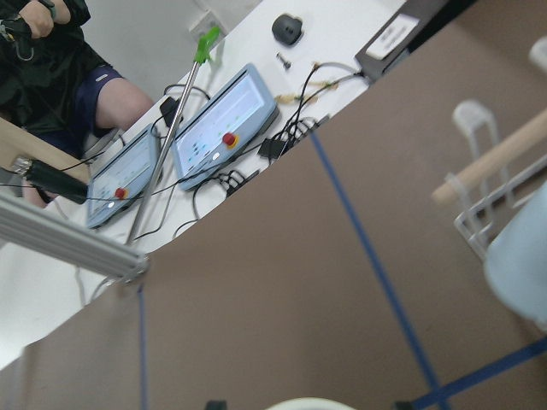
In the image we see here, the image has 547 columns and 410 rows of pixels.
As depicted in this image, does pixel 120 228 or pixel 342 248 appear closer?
pixel 342 248

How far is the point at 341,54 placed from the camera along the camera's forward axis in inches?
32.52

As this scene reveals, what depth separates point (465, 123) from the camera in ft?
0.976

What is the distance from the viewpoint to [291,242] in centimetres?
55.3

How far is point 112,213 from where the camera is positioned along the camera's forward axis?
107.1 centimetres

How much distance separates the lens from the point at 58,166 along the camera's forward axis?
1.258 m

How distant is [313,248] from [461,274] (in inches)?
7.34

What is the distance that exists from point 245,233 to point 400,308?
0.889 ft

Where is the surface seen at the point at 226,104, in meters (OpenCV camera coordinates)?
(-0.115, -0.240, 0.954)

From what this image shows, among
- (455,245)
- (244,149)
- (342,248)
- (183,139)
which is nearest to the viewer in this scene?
(455,245)

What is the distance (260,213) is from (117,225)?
0.613 metres

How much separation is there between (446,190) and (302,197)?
32.3cm

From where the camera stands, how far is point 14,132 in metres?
1.190

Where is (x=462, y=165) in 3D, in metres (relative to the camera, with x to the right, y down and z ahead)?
(0.216, -0.044, 0.453)

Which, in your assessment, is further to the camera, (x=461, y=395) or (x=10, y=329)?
(x=10, y=329)

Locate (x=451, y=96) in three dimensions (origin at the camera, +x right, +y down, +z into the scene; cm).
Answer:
(22.5, -13.6, 50.1)

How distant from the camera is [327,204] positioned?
21.43 inches

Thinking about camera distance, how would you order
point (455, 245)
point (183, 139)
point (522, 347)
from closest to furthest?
1. point (522, 347)
2. point (455, 245)
3. point (183, 139)

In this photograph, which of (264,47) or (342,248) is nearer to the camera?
(342,248)

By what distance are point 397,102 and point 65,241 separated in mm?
538

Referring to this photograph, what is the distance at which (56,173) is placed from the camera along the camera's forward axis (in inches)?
47.96

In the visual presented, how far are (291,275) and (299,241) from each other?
4.9 centimetres

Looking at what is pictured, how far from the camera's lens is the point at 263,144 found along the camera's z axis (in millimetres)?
830
